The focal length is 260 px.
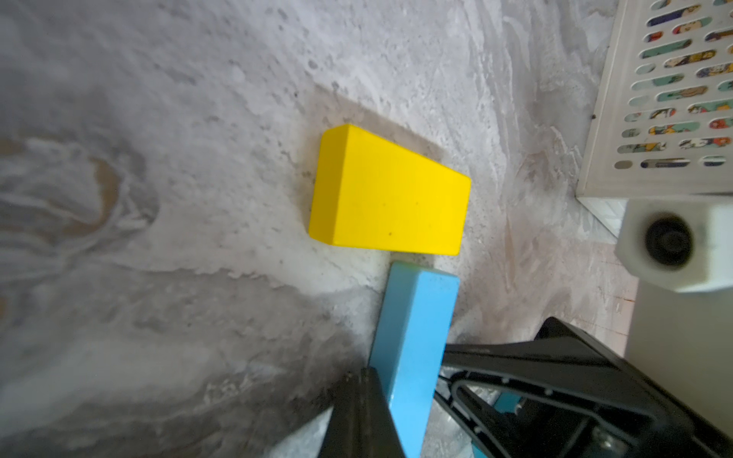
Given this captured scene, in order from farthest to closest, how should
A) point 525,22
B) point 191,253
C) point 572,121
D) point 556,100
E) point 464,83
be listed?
point 572,121, point 556,100, point 525,22, point 464,83, point 191,253

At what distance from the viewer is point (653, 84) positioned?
19.7 cm

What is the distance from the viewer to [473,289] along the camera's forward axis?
143 millimetres

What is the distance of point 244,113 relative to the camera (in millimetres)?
63

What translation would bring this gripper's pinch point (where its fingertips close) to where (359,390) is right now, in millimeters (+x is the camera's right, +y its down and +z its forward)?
(0, -4, -13)

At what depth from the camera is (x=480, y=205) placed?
134 millimetres

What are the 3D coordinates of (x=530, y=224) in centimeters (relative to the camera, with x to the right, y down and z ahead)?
(11.7, -0.6, 17.6)

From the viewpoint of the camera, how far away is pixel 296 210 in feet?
0.25

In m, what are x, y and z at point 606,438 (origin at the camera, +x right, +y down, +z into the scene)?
(0.092, 0.071, 0.095)

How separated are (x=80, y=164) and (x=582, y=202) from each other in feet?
1.04

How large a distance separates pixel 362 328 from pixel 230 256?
5.4 cm

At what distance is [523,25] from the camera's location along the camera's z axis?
134 mm

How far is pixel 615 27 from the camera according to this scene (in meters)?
0.22

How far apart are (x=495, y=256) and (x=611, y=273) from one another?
0.38 metres

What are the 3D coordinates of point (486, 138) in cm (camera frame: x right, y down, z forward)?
(6.3, -4.5, 12.9)

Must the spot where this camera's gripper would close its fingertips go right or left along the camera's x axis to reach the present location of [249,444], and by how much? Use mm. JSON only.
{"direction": "left", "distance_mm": 33}

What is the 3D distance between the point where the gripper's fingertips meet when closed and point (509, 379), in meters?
0.07

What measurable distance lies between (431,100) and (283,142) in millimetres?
64

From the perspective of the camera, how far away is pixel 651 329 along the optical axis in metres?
0.10

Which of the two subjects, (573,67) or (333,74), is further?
(573,67)

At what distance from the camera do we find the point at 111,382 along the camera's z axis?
5.5 cm

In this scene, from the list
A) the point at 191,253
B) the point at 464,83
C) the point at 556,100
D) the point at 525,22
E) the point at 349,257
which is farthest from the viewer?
the point at 556,100

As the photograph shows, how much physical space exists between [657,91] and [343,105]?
267 millimetres

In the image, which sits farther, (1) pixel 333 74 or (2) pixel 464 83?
(2) pixel 464 83

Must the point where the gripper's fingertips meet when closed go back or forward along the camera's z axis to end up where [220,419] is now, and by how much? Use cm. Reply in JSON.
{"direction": "back", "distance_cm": 2.5}

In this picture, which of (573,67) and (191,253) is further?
(573,67)

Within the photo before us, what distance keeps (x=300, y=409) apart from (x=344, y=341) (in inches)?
0.96
